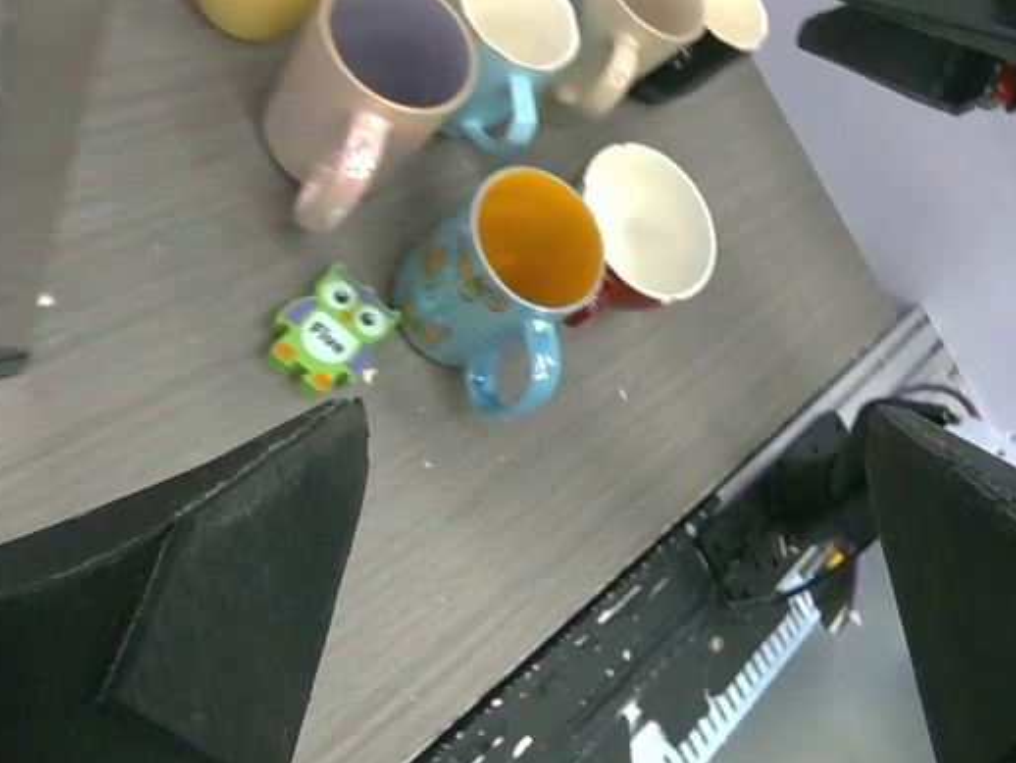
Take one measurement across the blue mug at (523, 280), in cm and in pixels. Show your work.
Physical span ≈ 12.8 cm
Endpoints: (442, 364), (590, 212)
Span in the image = √((590 − 442)² + (364 − 212)²) = 212 px
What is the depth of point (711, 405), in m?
0.661
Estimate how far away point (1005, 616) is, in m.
0.094
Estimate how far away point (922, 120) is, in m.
0.780
